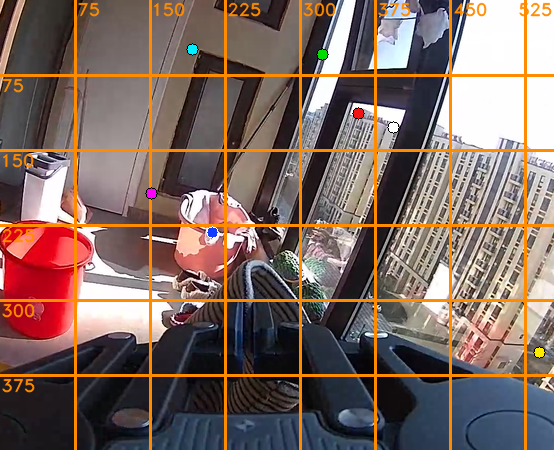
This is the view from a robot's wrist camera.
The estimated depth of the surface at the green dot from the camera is 2.31 meters.
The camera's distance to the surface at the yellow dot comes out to 0.74 meters.
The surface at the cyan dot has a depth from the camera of 2.20 meters.
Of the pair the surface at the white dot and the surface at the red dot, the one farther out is the surface at the red dot.
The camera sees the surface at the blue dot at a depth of 1.88 meters.
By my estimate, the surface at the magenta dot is 2.45 meters from the camera.
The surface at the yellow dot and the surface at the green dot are 2.14 meters apart.
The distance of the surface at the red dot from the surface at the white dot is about 0.33 meters.
